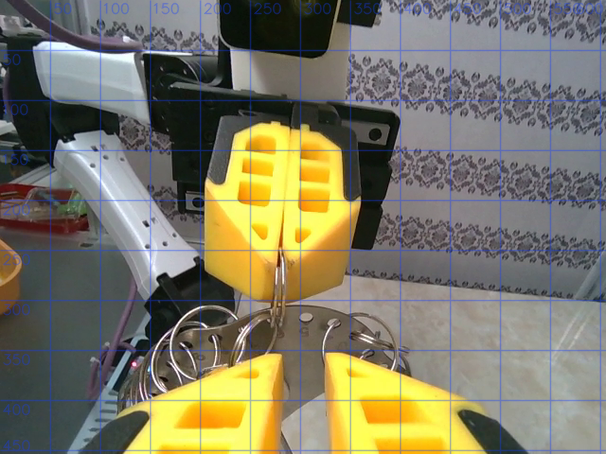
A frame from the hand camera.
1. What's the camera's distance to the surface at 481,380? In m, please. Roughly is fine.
0.52 m
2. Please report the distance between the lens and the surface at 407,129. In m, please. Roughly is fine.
0.64 m
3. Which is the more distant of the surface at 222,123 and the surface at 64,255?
the surface at 64,255
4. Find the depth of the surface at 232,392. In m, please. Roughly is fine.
0.07 m
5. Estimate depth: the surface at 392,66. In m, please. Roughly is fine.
0.59 m
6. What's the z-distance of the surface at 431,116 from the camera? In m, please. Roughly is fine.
0.63 m
